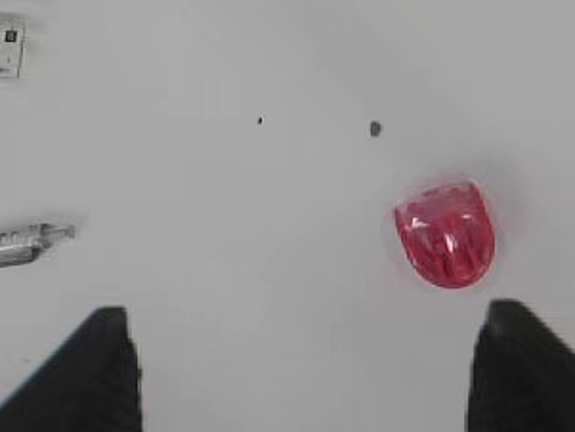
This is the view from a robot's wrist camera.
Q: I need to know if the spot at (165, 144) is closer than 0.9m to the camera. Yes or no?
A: Yes.
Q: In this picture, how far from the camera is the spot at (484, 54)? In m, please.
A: 0.391
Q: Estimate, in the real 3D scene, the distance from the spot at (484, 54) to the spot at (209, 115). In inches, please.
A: 4.8
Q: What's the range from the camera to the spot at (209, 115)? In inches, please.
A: 16.1
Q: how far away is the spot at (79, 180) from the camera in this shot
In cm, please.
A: 41.7
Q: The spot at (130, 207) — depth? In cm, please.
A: 41.4
